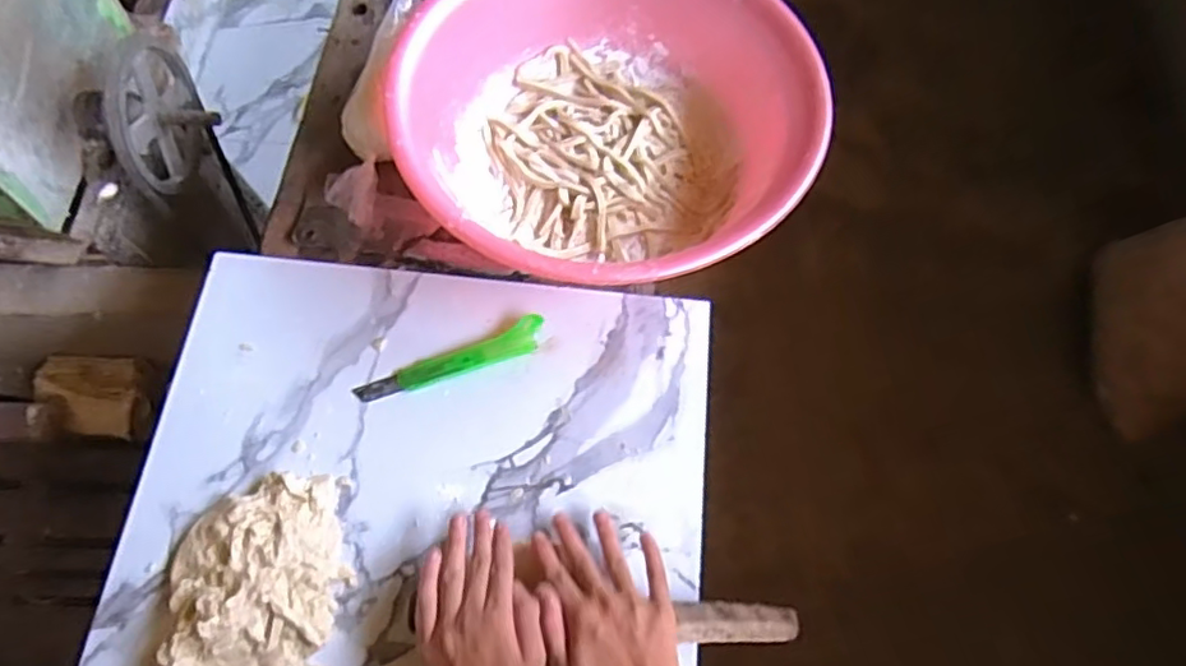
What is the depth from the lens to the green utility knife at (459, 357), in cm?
68.5
